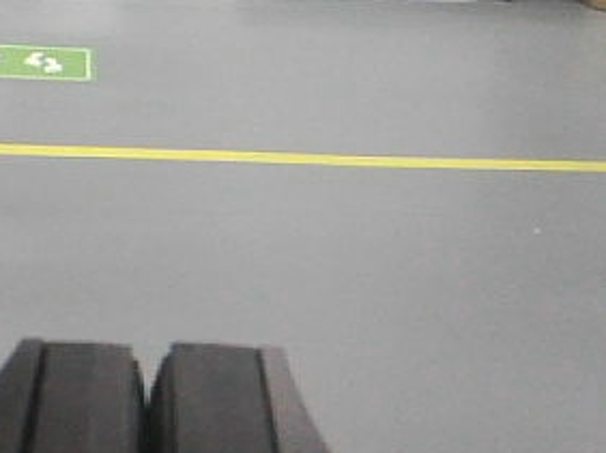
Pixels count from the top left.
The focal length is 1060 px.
How far is pixel (172, 260) from me, looking through this camera? Use a full sentence.
In this image, the depth of pixel (172, 260) is roughly 2.03m.
How far is pixel (263, 275) from me, looking through this camera? Use a full sentence.
In this image, the depth of pixel (263, 275) is roughly 2.03m.
How far is pixel (110, 297) from me, looking through this camera? Use a full sentence.
In this image, the depth of pixel (110, 297) is roughly 1.88m.
